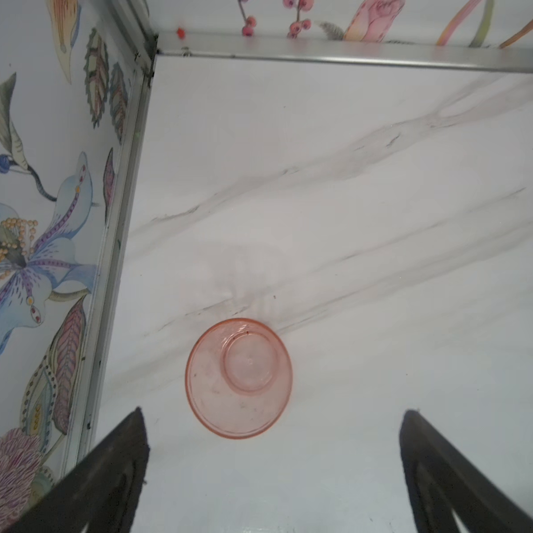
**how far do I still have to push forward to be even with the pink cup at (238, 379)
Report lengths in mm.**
141 millimeters

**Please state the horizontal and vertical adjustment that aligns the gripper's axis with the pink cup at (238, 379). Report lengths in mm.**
30 millimeters to the left, 130 millimeters down

